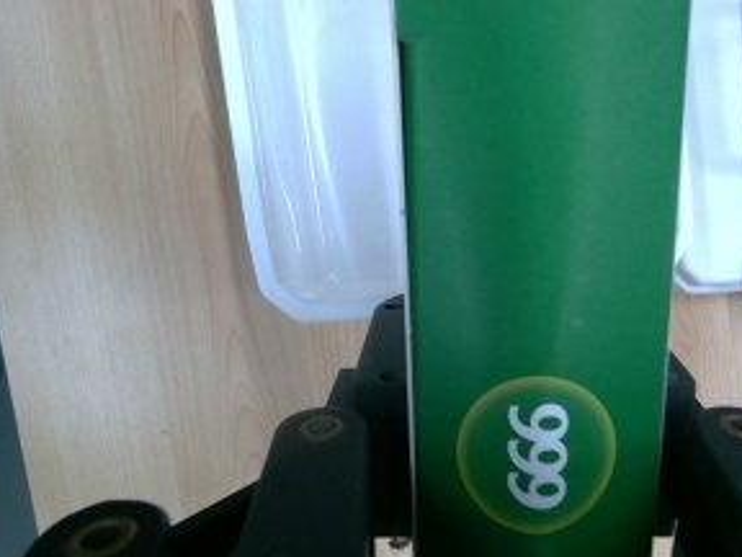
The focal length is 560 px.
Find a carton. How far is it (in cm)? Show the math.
Location: (542, 194)
Endpoints: (410, 309), (668, 309)
Size in pixels = 668 - 410 = 258 px
Actual size ≈ 3.0 cm
Depth = focal length × actual size / size in pixels = 560 × 3.0 / 258 = 6.5 cm
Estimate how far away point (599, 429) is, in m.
0.067
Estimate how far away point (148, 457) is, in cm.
32.7
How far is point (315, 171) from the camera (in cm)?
33.0
